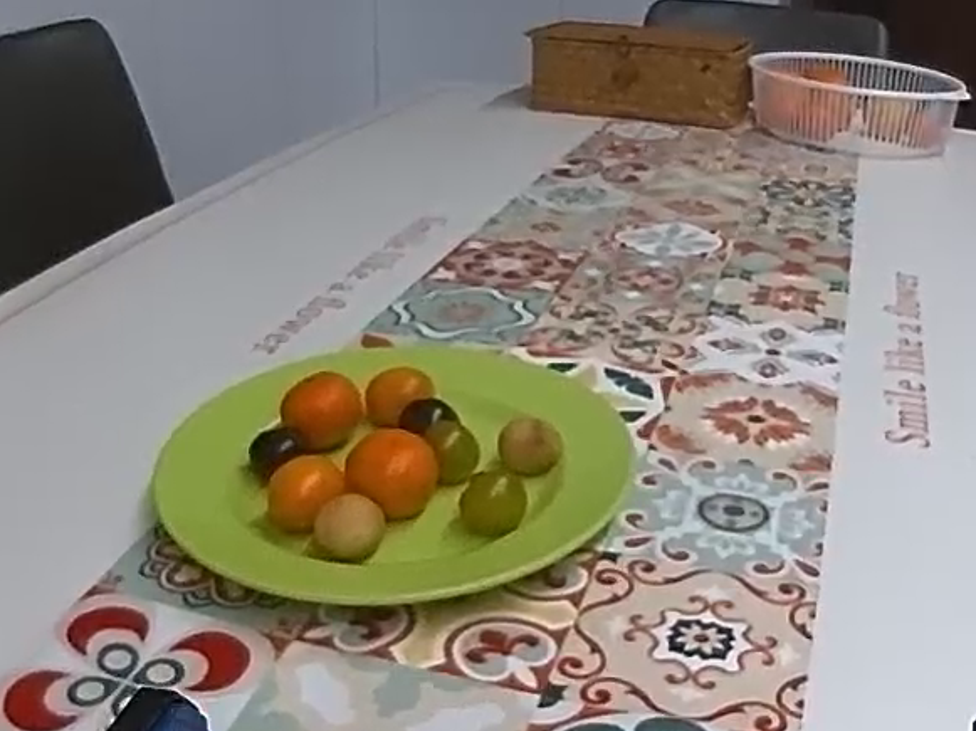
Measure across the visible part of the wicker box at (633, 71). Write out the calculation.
Physical size ≈ 26.1 cm
Edges: (532, 63), (748, 82)
Apparent size = √((748 - 532)² + (82 - 63)²) = 217 px
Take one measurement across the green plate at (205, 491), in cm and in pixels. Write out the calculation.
Physical size ≈ 21.9 cm
Edges: (151, 486), (633, 466)
Apparent size = √((633 - 151)² + (486 - 466)²) = 482 px
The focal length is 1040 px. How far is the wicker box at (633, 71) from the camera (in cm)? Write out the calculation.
Distance from the camera = focal length · physical size / apparent size = 1040 · 26.1 / 217 = 125.1 cm
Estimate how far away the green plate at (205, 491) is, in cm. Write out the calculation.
Distance from the camera = focal length · physical size / apparent size = 1040 · 21.9 / 482 = 47.3 cm
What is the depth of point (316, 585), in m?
0.382
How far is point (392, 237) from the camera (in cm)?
79.7
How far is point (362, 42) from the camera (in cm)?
212.9
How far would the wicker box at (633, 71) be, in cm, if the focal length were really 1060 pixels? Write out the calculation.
Distance from the camera = focal length · physical size / apparent size = 1060 · 26.1 / 217 = 127.5 cm
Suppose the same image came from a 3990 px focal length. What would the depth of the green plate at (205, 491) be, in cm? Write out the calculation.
Distance from the camera = focal length · physical size / apparent size = 3990 · 21.9 / 482 = 181.3 cm
